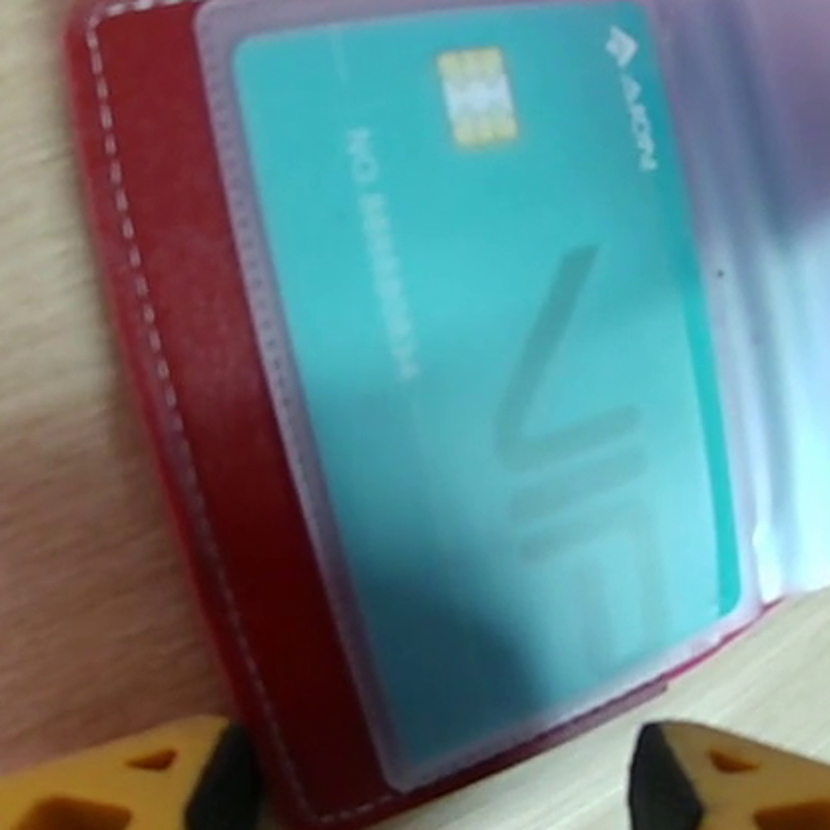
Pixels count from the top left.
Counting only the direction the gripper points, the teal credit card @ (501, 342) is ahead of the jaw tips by 2.7 cm.
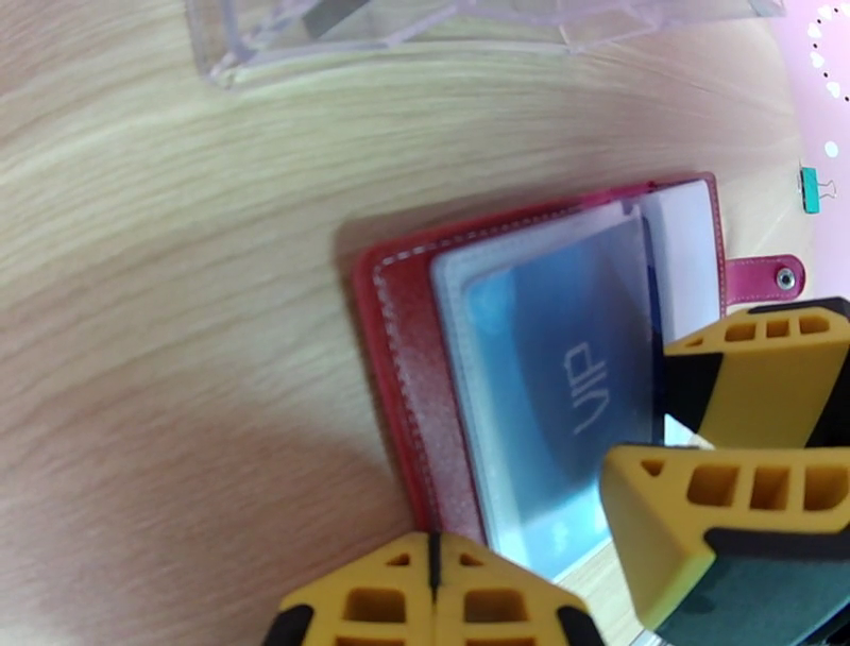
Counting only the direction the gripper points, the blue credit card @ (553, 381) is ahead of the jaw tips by 1.8 cm.
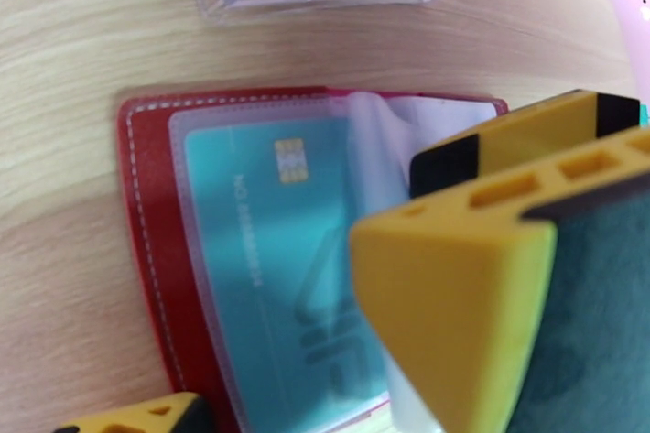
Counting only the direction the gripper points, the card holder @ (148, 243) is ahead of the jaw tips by 1.5 cm.
